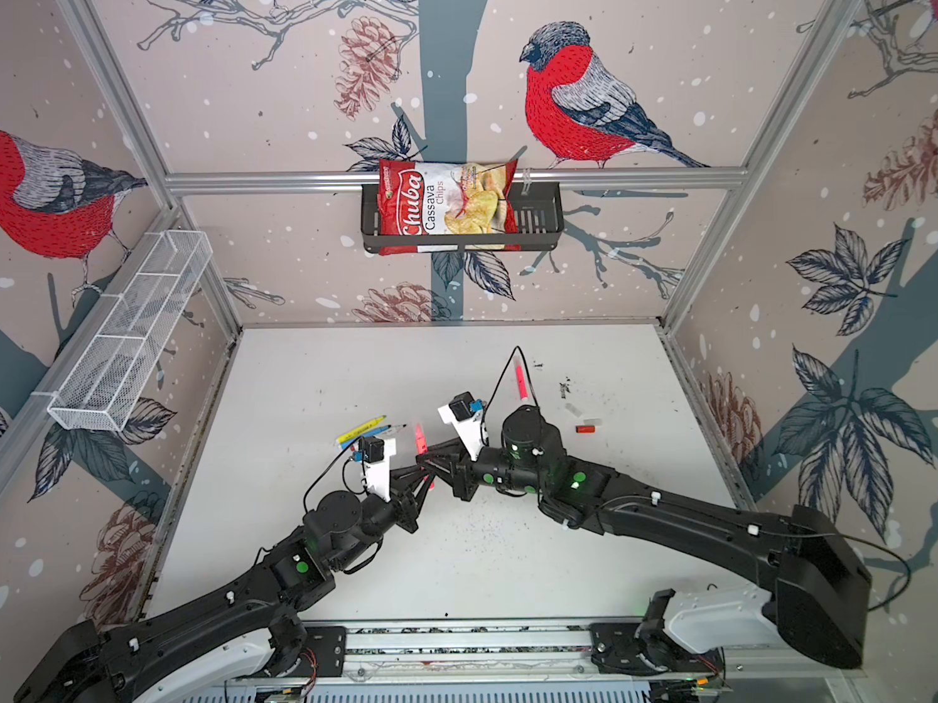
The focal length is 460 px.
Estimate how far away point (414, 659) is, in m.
0.745
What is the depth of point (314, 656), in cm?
73.6
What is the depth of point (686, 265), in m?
1.131
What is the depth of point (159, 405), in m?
0.957
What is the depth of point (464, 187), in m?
0.875
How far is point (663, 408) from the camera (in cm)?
106.1
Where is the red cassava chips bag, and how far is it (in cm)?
(414, 197), 89.1 cm
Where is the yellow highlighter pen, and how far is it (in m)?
(370, 423), 1.024 m
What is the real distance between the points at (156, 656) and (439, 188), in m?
0.812
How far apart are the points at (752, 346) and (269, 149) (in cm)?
106.5
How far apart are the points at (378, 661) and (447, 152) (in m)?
0.949
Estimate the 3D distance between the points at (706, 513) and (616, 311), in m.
0.841
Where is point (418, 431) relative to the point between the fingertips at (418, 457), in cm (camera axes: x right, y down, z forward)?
0.1, -4.6, -2.5
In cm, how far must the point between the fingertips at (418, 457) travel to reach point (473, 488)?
10.4
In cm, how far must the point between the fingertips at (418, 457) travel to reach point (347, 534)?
19.5
